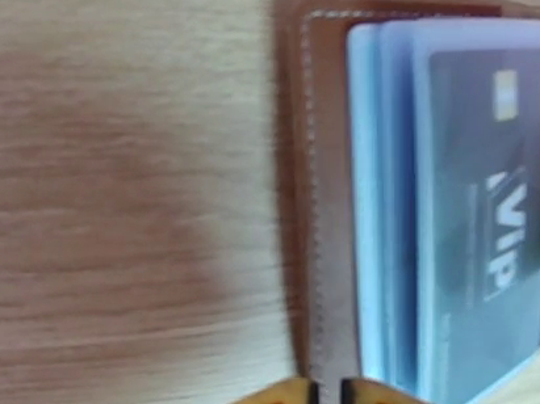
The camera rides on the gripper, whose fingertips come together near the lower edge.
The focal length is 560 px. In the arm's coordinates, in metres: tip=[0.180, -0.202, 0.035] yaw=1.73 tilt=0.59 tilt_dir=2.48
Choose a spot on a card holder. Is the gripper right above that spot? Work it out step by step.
Card holder: pixel (317, 13)
Spot straight below the gripper: (273, 332)
Gap right in the image ≈ 0.009 m
Gap up in the image ≈ 0.069 m
Image right, in the arm's axes = (cos(yaw), sin(yaw)) = (cos(1.73), sin(1.73)) = (-0.159, 0.987)
Image up, in the arm's axes = (-sin(yaw), cos(yaw)) = (-0.987, -0.159)
Move = gap right × image right + gap up × image up = 0.009 × (-0.159, 0.987) + 0.069 × (-0.987, -0.159) = (-0.070, -0.002) m
Goal = tip + move = (0.180, -0.202) + (-0.070, -0.002) = (0.110, -0.204) m
Length of the move = √((-0.070)² + (-0.002)²) = 0.070 m
Lined up (within 0.02 m)? 0.070 ≥ 0.02, so no
